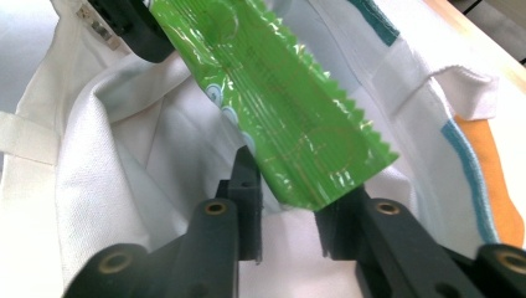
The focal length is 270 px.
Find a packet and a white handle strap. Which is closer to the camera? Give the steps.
Packet: at (316, 147), depth ≈ 7.2 cm
White handle strap: at (30, 140), depth ≈ 16.2 cm
Depths: 7.2 < 16.2
Closer to the camera: packet
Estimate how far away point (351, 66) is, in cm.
16.0
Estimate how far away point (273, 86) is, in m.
0.080
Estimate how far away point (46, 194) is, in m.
0.159
